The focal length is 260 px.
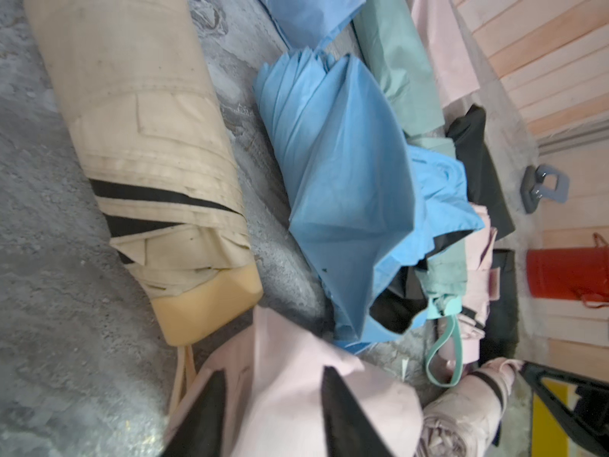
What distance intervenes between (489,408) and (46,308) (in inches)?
13.30

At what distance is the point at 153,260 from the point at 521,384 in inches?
23.64

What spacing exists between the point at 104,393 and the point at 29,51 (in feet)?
0.470

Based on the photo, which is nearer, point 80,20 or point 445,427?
point 80,20

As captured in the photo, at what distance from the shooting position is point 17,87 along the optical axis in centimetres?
9.4

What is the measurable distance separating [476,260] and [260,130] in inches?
9.76

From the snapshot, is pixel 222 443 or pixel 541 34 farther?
pixel 541 34

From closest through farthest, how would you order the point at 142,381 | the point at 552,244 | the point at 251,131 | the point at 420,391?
the point at 142,381
the point at 251,131
the point at 420,391
the point at 552,244

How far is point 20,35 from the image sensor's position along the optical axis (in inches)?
3.77

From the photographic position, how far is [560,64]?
552 millimetres

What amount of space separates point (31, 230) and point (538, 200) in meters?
0.732

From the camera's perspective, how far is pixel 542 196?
1.778 ft

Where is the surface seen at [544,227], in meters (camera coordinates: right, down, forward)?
(0.587, -0.002, 0.712)

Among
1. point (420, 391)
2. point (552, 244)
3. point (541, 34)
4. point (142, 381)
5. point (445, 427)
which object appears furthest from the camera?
point (552, 244)

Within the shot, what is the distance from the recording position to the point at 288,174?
14.8cm

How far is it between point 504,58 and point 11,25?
709mm

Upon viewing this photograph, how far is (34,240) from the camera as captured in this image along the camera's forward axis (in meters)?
0.092

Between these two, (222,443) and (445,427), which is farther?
(445,427)

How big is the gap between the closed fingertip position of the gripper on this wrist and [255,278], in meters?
0.047

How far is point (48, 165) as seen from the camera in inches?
3.85

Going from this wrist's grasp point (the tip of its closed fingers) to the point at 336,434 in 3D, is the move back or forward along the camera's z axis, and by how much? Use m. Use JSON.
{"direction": "back", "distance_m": 0.022}

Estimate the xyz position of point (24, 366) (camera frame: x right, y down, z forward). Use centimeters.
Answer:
(-11.0, 5.1, 8.7)

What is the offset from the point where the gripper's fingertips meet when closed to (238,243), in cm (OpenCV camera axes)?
(-2.1, -4.6, 2.6)

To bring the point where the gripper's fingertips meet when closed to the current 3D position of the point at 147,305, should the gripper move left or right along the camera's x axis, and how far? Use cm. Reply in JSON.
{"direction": "left", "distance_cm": 6.6}

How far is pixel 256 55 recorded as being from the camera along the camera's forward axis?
174mm

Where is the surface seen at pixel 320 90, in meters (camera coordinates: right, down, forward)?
(0.007, -0.068, 0.138)

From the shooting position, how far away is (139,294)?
0.115 metres
